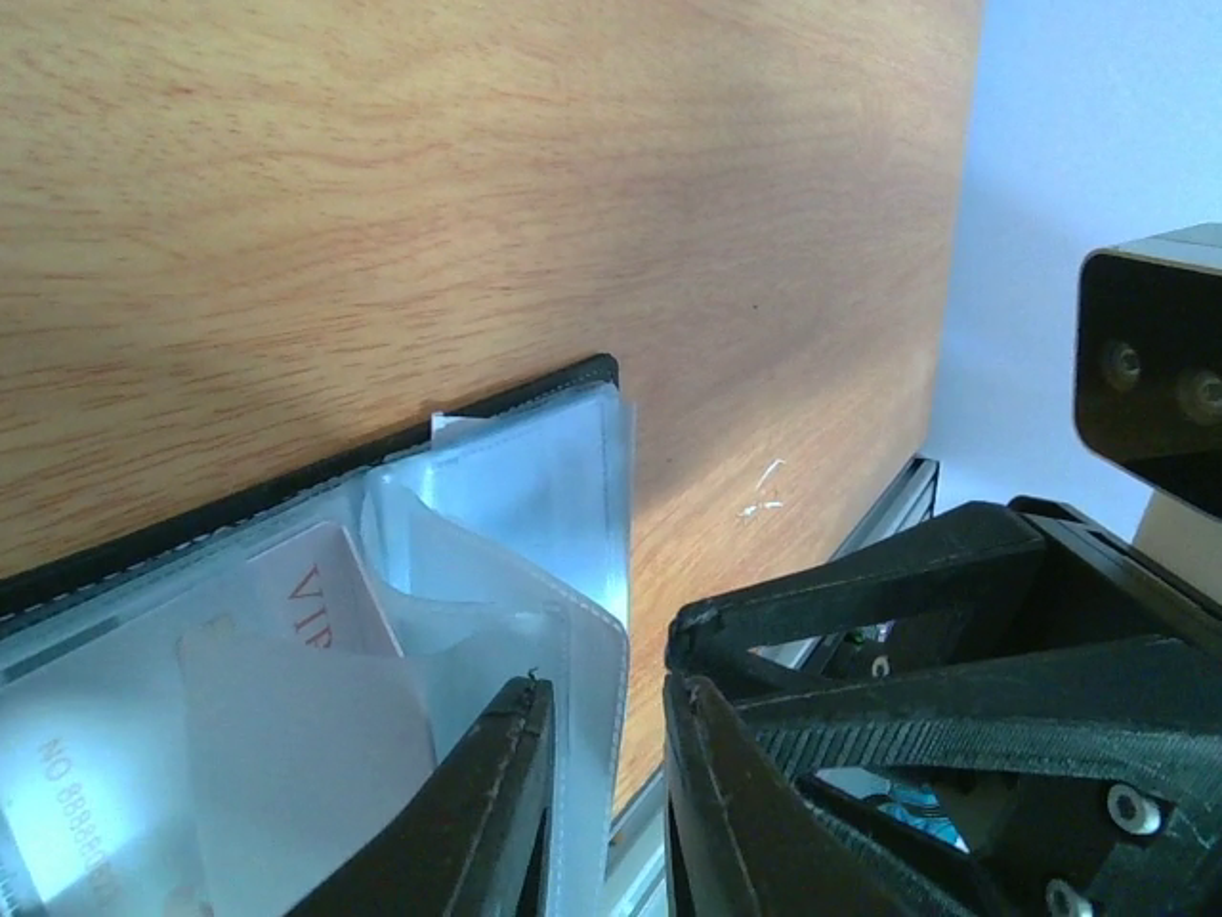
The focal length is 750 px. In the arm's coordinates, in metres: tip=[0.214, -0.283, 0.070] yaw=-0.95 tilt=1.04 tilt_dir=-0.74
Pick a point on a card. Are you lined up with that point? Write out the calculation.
Card: at (325, 587)
Going straight down, the gripper lands at: (329, 611)
Gap right in the picture ≈ 0.001 m
Gap up in the picture ≈ 0.004 m
Picture right, in the arm's axes = (cos(yaw), sin(yaw)) = (cos(-0.95), sin(-0.95)) = (0.582, -0.813)
Picture up, in the arm's axes = (-sin(yaw), cos(yaw)) = (0.813, 0.582)
Move = gap right × picture right + gap up × picture up = 0.001 × (0.582, -0.813) + 0.004 × (0.813, 0.582) = (0.004, 0.002) m
Goal = tip + move = (0.214, -0.283) + (0.004, 0.002) = (0.218, -0.281) m
Distance to move = √(0.004² + 0.002²) = 0.004 m
Lined up (within 0.02 m)? 0.004 < 0.02, so yes
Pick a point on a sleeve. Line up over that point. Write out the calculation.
Sleeve: at (543, 480)
Going straight down, the gripper lands at: (329, 611)
Gap right in the picture ≈ 0.054 m
Gap up in the picture ≈ 0.010 m
Picture right, in the arm's axes = (cos(yaw), sin(yaw)) = (cos(-0.95), sin(-0.95)) = (0.582, -0.813)
Picture up, in the arm's axes = (-sin(yaw), cos(yaw)) = (0.813, 0.582)
Move = gap right × picture right + gap up × picture up = 0.054 × (0.582, -0.813) + 0.010 × (0.813, 0.582) = (0.040, -0.038) m
Goal = tip + move = (0.214, -0.283) + (0.040, -0.038) = (0.254, -0.321) m
Distance to move = √(0.040² + (-0.038)²) = 0.055 m
Already lined up (within 0.02 m)? 0.055 ≥ 0.02, so no
